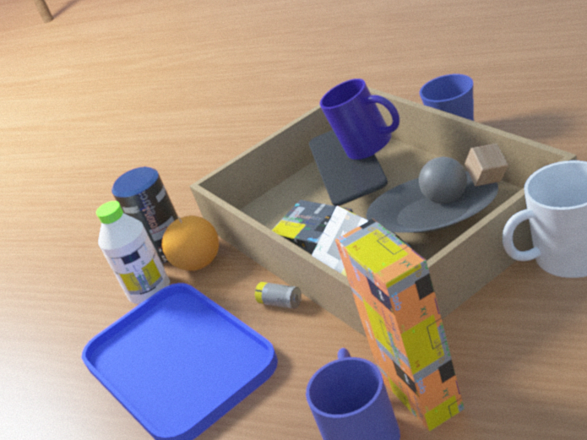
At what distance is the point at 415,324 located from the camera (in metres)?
0.715

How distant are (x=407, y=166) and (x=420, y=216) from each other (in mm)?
165

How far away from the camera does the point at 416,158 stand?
1.160m

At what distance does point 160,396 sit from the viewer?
92.3 centimetres

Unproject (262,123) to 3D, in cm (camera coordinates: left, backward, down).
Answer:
(5.2, -138.4, -16.0)

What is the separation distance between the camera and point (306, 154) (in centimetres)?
122.1

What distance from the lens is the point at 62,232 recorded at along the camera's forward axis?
1.286 m

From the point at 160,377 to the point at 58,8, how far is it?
161.7cm

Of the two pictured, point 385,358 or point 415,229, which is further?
point 415,229

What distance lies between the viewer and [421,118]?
1131 mm

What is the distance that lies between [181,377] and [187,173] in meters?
0.461

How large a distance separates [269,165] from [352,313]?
0.353 metres

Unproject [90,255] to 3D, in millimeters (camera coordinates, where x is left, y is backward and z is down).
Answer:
(295, -1209, 52)

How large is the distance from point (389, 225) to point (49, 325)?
18.51 inches

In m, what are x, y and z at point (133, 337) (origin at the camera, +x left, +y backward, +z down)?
(0.196, -1.021, 0.144)

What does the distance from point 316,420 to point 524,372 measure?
21.2cm

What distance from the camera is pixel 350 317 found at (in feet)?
2.998

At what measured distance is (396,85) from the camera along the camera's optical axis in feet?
4.444

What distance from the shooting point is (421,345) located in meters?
0.729
